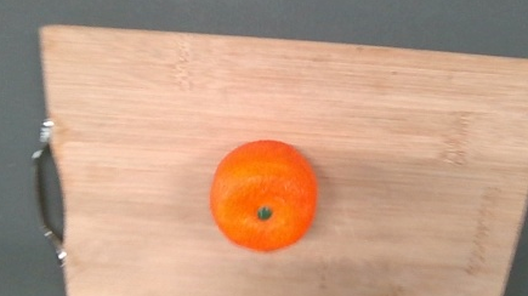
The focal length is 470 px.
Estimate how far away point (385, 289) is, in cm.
35.1
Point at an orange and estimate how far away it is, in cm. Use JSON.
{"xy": [262, 195], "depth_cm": 27.2}
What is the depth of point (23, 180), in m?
0.342
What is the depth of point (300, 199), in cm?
27.8
